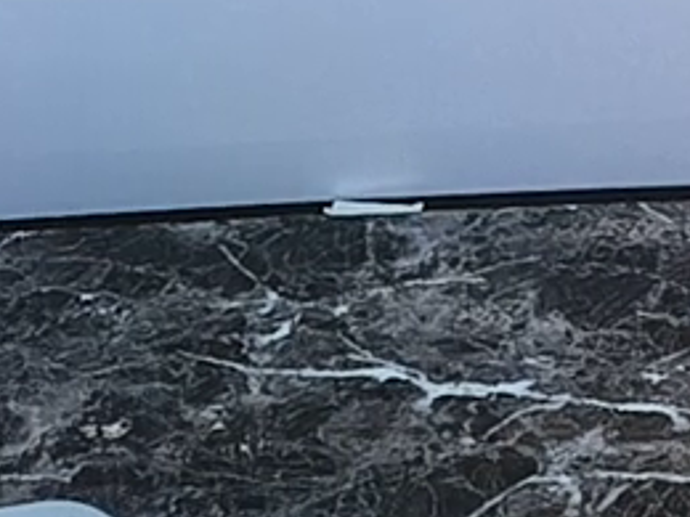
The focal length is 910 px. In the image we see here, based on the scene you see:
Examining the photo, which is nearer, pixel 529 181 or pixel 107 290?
pixel 107 290

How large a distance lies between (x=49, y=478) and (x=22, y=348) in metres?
0.10

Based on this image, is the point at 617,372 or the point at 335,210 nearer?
the point at 617,372

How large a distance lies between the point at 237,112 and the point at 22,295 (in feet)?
0.60

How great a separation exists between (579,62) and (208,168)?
25.4 cm

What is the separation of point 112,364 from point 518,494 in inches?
9.41

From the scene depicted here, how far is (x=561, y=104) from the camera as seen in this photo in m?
0.56

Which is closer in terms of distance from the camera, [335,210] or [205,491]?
[205,491]

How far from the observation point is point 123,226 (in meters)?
0.60

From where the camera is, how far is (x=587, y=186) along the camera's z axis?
1.982ft

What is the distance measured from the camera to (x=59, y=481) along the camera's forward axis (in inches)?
17.71

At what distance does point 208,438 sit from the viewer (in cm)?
46.2

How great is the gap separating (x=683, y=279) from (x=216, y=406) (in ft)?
0.91

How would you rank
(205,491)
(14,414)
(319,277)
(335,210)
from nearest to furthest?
(205,491) < (14,414) < (319,277) < (335,210)

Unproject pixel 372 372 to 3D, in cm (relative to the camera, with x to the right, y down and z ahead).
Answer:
(1.5, 6.1, 48.6)

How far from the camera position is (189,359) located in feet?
1.65

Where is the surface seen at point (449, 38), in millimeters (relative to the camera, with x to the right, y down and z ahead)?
(64, -133, 537)

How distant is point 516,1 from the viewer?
517 millimetres

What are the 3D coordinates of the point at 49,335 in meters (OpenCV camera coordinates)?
(-0.178, 0.047, 0.528)

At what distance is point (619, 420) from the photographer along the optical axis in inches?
17.51

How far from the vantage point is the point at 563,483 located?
0.42m

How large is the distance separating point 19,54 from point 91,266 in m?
0.15

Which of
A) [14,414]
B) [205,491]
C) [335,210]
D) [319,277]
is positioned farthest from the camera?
[335,210]
